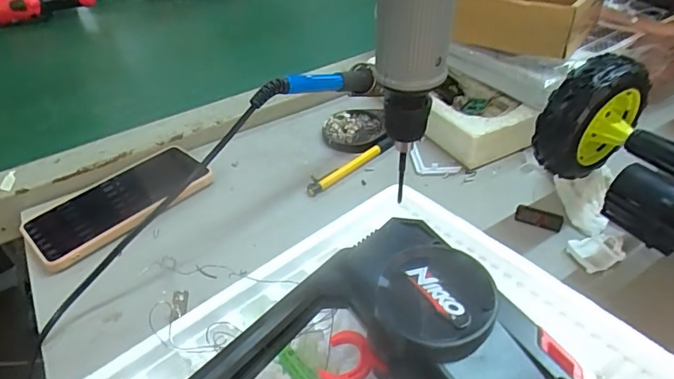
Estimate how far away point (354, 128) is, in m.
0.511
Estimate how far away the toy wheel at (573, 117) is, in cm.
35.0
